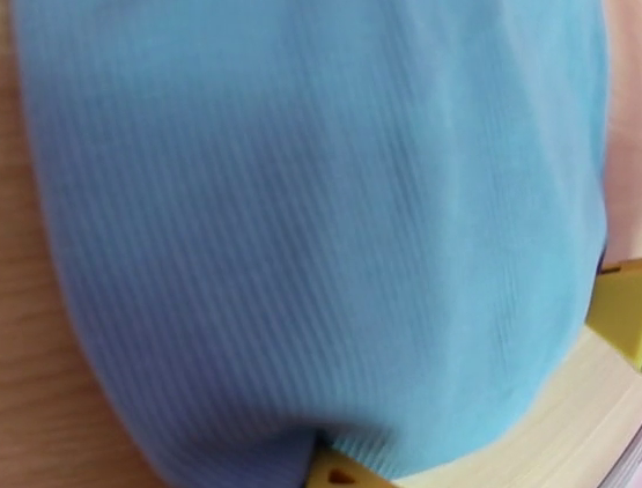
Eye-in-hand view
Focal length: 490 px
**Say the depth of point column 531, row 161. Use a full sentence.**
From the viewpoint of this photo, point column 531, row 161 is 126 millimeters away.

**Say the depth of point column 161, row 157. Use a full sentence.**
From the viewpoint of this photo, point column 161, row 157 is 70 millimeters away.

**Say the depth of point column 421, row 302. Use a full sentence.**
From the viewpoint of this photo, point column 421, row 302 is 102 millimeters away.

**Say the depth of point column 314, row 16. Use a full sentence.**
From the viewpoint of this photo, point column 314, row 16 is 81 millimeters away.

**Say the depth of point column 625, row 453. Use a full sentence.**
From the viewpoint of this photo, point column 625, row 453 is 415 millimeters away.

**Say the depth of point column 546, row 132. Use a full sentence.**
From the viewpoint of this photo, point column 546, row 132 is 131 millimeters away.

